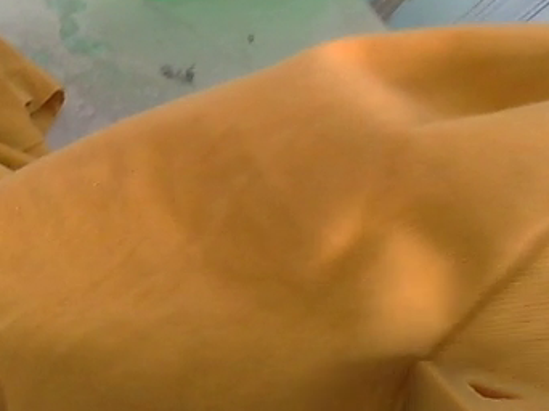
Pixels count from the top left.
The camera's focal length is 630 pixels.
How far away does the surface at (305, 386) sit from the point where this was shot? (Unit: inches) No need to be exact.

4 in, roughly.

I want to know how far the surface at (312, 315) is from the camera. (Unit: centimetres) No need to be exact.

Depth: 10 cm.

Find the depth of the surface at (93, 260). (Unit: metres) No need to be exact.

Around 0.11 m.

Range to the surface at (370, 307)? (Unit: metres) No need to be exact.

0.09 m, roughly.

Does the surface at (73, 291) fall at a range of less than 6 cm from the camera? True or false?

false

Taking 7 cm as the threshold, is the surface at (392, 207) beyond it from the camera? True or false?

true

